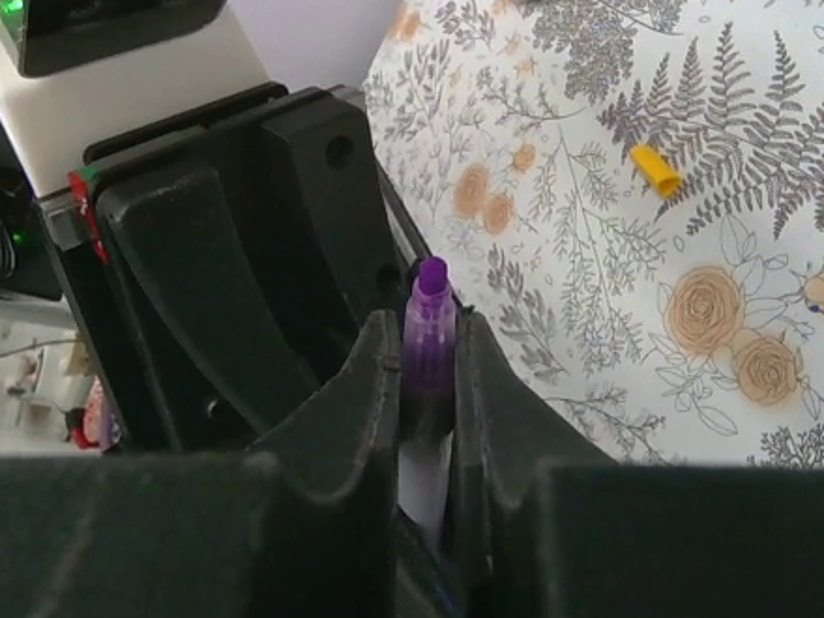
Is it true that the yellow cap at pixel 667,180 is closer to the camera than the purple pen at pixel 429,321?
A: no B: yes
A
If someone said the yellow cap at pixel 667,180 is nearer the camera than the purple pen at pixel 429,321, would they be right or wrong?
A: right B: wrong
B
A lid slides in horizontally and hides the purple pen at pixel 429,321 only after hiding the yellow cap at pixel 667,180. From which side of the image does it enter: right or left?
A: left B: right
B
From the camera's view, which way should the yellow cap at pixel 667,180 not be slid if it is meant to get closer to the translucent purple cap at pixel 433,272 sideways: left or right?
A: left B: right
B
